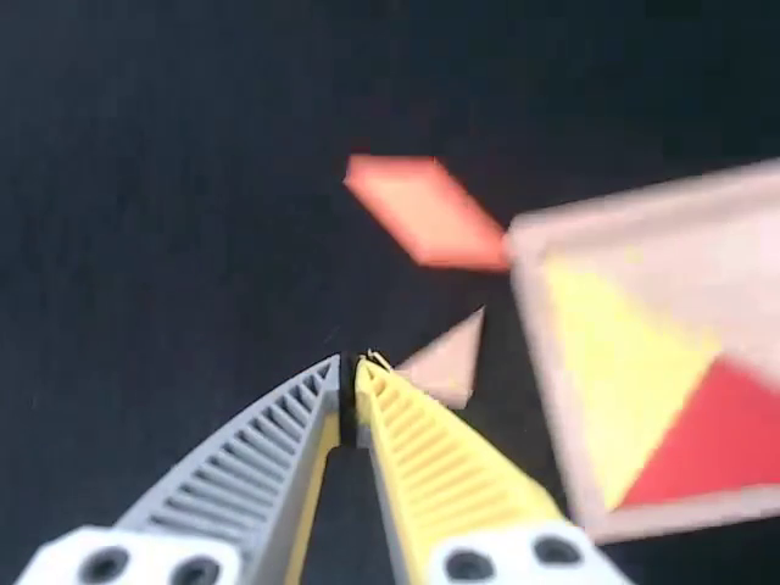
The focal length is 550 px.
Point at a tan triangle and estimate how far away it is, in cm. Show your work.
Position in the image: (445, 360)
Edges: (438, 337), (472, 387)
Size in pixels = sqrt((472 - 438)^2 + (387 - 337)^2) = 60 px
Physical size ≈ 2.2 cm
Distance = focal length * physical size / size in pixels = 550 * 2.2 / 60 = 20.2 cm
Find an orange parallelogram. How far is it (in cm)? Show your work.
Position in the image: (424, 210)
Edges: (373, 156), (484, 270)
Size in pixels = sqrt((484 - 373)^2 + (270 - 156)^2) = 159 px
Physical size ≈ 6.3 cm
Distance = focal length * physical size / size in pixels = 550 * 6.3 / 159 = 21.8 cm
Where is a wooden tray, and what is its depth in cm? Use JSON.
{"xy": [527, 262], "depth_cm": 20.6}
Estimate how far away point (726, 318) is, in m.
0.20
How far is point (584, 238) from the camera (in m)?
0.21
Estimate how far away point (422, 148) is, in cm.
21.8
